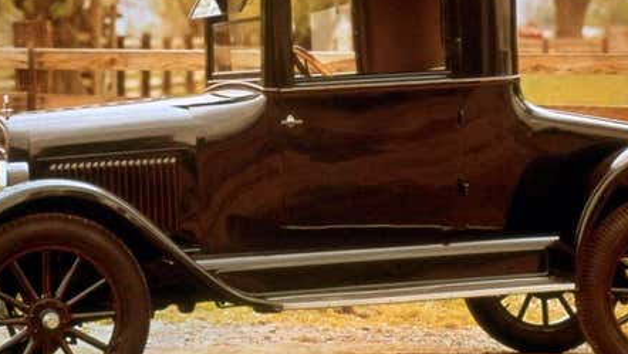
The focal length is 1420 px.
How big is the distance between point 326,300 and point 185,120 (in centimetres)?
92

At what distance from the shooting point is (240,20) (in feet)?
20.6

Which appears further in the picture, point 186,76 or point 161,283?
point 186,76

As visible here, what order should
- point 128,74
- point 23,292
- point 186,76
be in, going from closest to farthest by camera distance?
point 23,292 → point 186,76 → point 128,74

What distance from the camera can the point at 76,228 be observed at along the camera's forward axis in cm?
539

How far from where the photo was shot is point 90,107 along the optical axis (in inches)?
233

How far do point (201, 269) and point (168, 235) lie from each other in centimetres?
29

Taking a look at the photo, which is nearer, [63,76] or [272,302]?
[272,302]

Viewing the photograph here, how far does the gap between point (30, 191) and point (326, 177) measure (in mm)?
1183

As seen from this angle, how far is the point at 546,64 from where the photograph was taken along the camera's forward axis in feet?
33.4

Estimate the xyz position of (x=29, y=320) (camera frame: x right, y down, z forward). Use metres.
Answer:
(-1.08, 0.54, 5.40)

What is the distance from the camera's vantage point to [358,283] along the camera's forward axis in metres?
5.85

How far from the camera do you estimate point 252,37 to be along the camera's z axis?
614 cm

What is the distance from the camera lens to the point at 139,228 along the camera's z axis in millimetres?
5444

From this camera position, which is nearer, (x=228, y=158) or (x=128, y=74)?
(x=228, y=158)

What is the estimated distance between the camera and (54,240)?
5373 millimetres

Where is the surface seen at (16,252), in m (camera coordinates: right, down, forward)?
(-1.11, 0.28, 5.35)

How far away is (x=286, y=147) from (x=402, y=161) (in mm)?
486

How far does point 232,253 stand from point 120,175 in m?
0.55

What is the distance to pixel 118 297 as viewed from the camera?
5.43m

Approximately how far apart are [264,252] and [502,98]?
116cm

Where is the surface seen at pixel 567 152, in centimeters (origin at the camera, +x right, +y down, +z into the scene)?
(107, -10, 598)

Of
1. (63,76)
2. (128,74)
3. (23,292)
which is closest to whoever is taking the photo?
(23,292)
